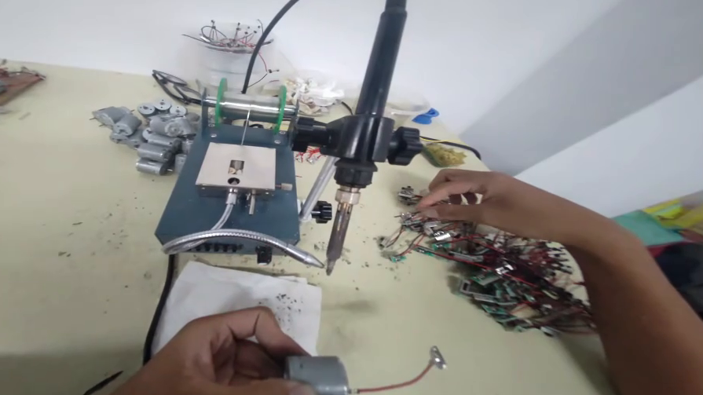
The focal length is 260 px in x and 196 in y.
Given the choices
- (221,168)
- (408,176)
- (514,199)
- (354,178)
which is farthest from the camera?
(408,176)

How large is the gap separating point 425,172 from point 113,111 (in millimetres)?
469

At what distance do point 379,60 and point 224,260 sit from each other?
253mm

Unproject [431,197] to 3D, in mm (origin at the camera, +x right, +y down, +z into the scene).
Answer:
(88, -3, 337)

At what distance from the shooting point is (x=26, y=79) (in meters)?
0.250

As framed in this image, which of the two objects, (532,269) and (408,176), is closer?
(532,269)

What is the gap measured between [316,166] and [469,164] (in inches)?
10.42

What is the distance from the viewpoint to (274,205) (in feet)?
0.736

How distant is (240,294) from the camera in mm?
227

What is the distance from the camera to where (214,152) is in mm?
205

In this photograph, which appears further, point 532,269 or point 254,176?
point 532,269

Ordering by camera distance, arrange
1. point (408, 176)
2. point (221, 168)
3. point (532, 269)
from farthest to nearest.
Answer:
point (408, 176) → point (532, 269) → point (221, 168)

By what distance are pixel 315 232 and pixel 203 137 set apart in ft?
0.616

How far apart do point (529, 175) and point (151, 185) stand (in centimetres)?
64.0

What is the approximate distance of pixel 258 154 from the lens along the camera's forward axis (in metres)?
0.221

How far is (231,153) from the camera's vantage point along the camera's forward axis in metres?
0.210

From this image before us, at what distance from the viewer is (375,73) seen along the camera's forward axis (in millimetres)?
128

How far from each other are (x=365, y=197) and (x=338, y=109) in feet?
0.850

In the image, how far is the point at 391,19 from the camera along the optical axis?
0.122 metres

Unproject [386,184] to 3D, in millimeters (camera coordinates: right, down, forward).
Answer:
(48, -27, 398)

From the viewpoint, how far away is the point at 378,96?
5.18 inches

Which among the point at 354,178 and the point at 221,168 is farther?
the point at 221,168

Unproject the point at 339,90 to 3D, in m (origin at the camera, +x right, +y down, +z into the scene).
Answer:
(-0.016, -0.264, 0.456)
